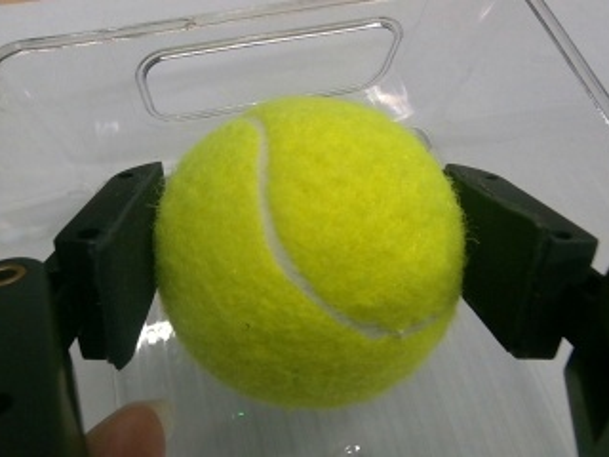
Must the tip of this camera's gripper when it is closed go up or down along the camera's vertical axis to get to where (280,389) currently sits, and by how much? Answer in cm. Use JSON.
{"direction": "down", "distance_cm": 3.7}

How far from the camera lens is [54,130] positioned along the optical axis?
160mm

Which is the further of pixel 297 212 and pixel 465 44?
pixel 465 44

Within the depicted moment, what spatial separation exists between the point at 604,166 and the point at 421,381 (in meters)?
0.138

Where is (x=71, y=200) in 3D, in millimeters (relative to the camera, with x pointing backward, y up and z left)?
(-167, 12, 98)

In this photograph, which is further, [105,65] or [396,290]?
[105,65]

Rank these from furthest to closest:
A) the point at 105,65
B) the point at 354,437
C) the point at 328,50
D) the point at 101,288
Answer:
1. the point at 328,50
2. the point at 354,437
3. the point at 105,65
4. the point at 101,288

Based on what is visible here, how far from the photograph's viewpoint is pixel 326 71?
0.206 meters

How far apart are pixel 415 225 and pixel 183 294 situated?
0.160 feet

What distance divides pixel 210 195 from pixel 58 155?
129 mm

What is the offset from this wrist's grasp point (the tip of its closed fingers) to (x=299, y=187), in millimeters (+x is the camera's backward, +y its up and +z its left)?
(31, 3, -2)

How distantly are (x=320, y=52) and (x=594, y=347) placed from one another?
18.1cm

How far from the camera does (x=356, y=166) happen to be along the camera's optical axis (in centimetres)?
8.0

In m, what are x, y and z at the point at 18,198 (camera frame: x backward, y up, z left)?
(-0.166, 0.012, 0.121)

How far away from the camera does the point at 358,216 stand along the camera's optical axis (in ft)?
0.251

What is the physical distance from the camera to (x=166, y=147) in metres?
0.179

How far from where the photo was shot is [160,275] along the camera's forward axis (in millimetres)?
92

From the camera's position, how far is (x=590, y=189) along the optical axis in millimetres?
196

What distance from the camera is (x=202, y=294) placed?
81 millimetres

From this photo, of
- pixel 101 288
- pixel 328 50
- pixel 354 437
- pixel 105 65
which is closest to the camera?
pixel 101 288

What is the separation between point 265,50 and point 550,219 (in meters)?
0.168

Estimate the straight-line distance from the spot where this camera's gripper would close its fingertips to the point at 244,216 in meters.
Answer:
0.032

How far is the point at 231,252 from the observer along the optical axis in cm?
7.7

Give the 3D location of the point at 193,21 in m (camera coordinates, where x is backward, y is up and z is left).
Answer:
(-0.112, 0.057, 0.031)

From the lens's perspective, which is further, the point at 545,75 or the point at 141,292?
the point at 545,75

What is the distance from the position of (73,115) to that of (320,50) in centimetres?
12.3

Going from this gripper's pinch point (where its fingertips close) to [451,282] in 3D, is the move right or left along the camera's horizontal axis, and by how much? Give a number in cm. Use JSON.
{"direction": "right", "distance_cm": 3.3}
